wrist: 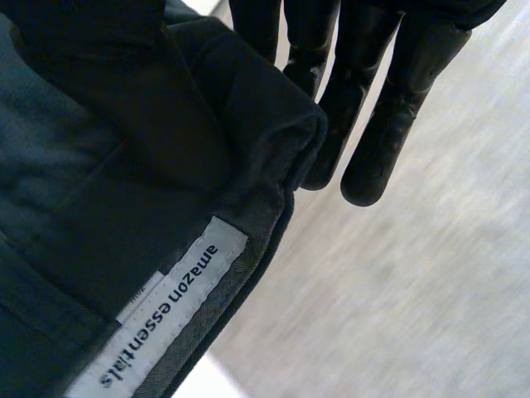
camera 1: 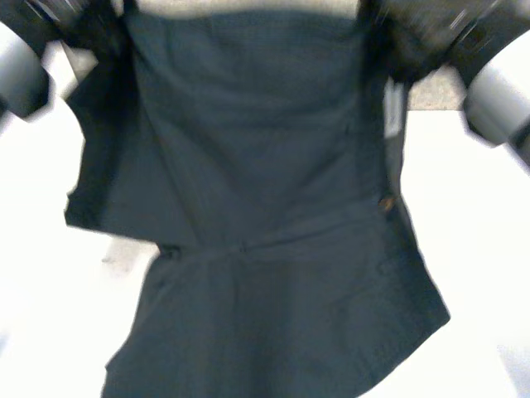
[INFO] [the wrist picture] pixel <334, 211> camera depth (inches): 27.3
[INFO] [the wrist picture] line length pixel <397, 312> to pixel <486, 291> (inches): 6.2
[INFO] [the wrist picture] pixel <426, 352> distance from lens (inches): 23.0
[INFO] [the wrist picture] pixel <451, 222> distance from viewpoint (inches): 24.0
